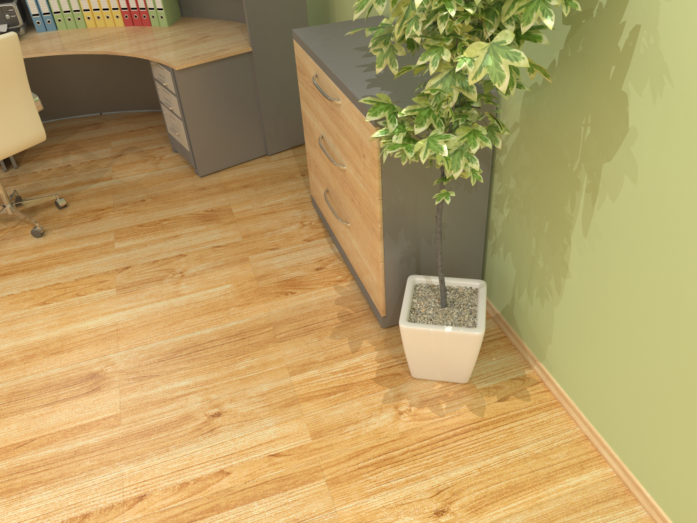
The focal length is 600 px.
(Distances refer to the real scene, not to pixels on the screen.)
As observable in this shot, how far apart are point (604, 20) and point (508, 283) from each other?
1.12m

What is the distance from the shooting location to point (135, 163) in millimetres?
4006

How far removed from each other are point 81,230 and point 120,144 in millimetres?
1111

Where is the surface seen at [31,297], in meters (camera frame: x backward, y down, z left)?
(-2.92, 0.18, 1.53)

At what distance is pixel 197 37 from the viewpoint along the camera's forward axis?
377cm

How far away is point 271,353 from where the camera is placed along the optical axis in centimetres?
252

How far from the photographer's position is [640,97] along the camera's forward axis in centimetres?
150

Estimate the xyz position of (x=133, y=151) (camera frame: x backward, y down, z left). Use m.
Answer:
(-4.16, -0.76, 1.49)

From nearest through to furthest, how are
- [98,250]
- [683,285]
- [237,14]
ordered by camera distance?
[683,285]
[98,250]
[237,14]

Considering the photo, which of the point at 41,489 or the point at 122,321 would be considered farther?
the point at 122,321

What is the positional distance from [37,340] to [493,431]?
198 cm

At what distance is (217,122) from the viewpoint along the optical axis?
3670 millimetres

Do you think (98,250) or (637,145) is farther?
(98,250)

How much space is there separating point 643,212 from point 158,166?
3153 mm

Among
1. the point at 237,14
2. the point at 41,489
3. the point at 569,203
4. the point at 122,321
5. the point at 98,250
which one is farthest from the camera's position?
the point at 237,14

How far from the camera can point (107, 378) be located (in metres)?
2.46

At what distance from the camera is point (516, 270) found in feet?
7.63

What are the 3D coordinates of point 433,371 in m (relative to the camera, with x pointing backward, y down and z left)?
(-2.29, 0.42, -0.32)

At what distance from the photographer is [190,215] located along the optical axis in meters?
3.44

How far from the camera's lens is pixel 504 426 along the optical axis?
7.07 ft

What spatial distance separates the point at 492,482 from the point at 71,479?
4.71ft

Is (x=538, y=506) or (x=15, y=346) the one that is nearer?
(x=538, y=506)

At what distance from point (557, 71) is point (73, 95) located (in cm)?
399
